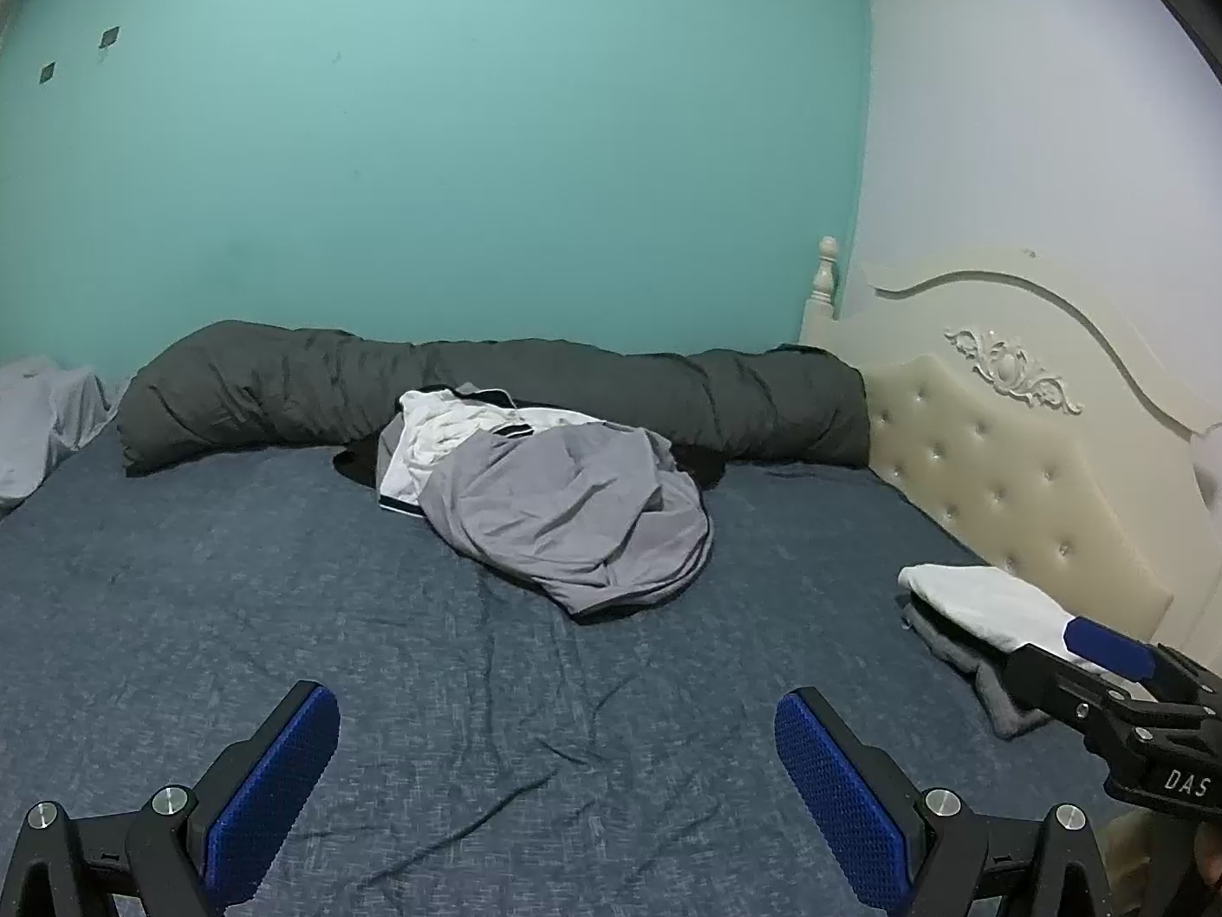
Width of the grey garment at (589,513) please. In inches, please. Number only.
16.5
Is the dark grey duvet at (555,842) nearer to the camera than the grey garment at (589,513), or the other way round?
dark grey duvet
